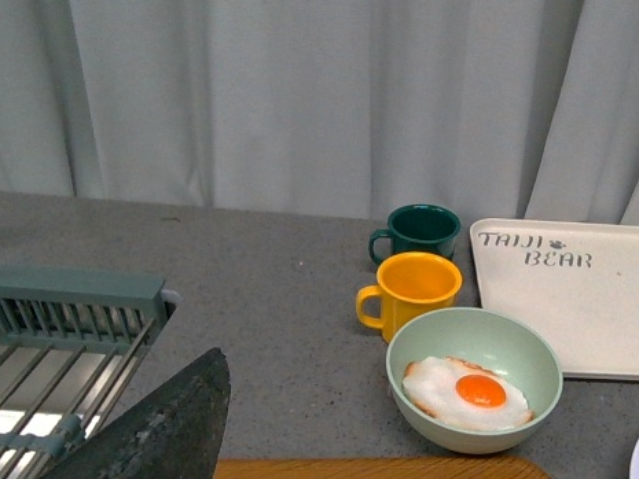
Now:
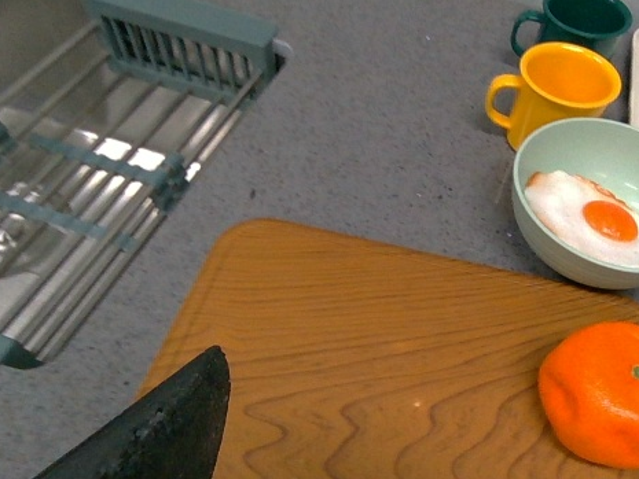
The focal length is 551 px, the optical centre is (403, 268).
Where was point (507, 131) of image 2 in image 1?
[381, 330]
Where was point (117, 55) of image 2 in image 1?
[7, 329]
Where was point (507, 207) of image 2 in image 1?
[392, 399]
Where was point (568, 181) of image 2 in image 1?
[438, 364]
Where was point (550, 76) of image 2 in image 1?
[403, 281]
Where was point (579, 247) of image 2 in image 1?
[458, 422]
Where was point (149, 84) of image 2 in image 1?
[40, 350]
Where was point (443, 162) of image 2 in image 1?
[329, 370]
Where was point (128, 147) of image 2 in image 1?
[20, 416]
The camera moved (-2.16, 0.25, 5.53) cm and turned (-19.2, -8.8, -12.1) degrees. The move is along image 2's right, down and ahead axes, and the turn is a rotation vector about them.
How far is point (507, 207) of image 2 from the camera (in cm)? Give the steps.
In image 1: (392, 399)
Lens distortion: small
Corrected for the turn = (392, 399) rotated by (19.2, 8.8, 12.1) degrees = (469, 217)
Disparity in x = 469 - 507 = -38 px
Pixels from centre = 469 - 403 = 66 px
Depth = (focal length · move right - pixels from centre · move ahead) / disparity = (551 · (-2.16) - 66 · 5.53) / (-38) = (-1190.16 - 364.98) / (-38) = -1555.14 / (-38) = 40.9 cm
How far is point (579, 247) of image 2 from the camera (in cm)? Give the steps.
In image 1: (458, 422)
Lens distortion: small
Corrected for the turn = (458, 422) rotated by (19.2, 8.8, 12.1) degrees = (528, 253)
Disparity in x = 528 - 579 = -51 px
Pixels from centre = 528 - 403 = 125 px
Depth = (focal length · move right - pixels from centre · move ahead) / disparity = (551 · (-2.16) - 125 · 5.53) / (-51) = (-1190.16 - 691.25) / (-51) = -1881.41 / (-51) = 36.9 cm
